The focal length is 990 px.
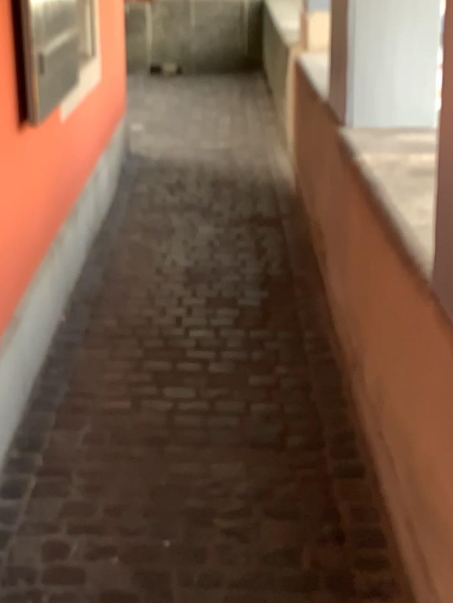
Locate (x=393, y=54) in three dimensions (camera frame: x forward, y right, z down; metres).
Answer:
(3.28, 0.56, -0.83)

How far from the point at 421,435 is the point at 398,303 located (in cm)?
33

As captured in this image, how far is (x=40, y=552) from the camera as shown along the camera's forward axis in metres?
2.37

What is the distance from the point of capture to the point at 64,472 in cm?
269

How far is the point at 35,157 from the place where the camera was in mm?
3259

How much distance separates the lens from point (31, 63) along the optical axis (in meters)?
3.03

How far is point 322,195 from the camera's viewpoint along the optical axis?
12.2ft

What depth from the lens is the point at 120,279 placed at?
13.0ft

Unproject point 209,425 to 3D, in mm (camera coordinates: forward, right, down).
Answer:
(2924, -49, 353)

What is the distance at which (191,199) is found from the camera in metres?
4.96

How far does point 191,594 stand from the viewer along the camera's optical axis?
2235 mm

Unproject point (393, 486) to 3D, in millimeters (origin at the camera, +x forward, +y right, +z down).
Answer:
(2388, 383, 423)

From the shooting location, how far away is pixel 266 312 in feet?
12.1
